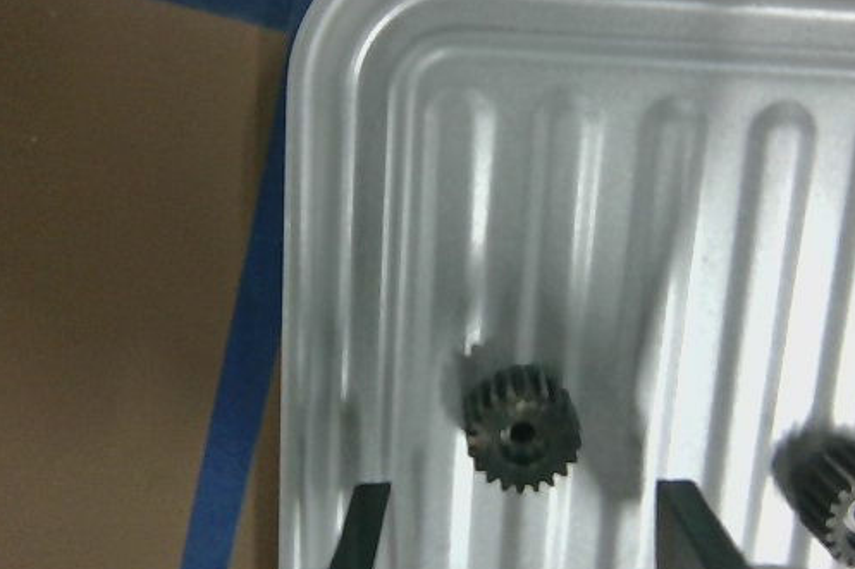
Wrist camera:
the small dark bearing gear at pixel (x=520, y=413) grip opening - 0.021m
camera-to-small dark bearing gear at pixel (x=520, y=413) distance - 0.147m
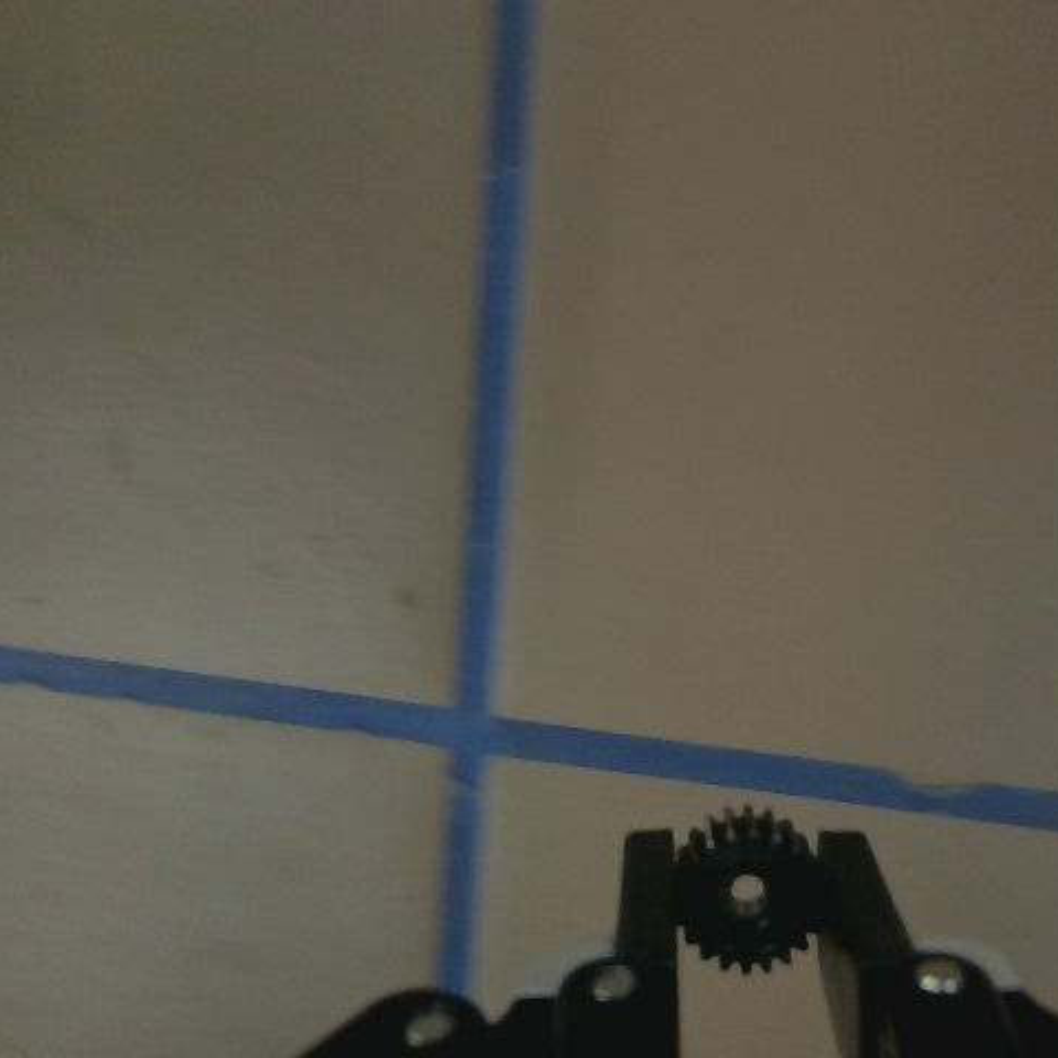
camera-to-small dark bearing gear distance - 0.150m
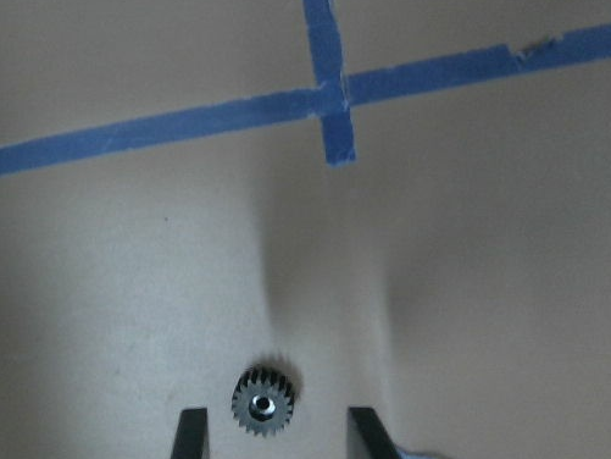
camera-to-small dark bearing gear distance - 0.197m
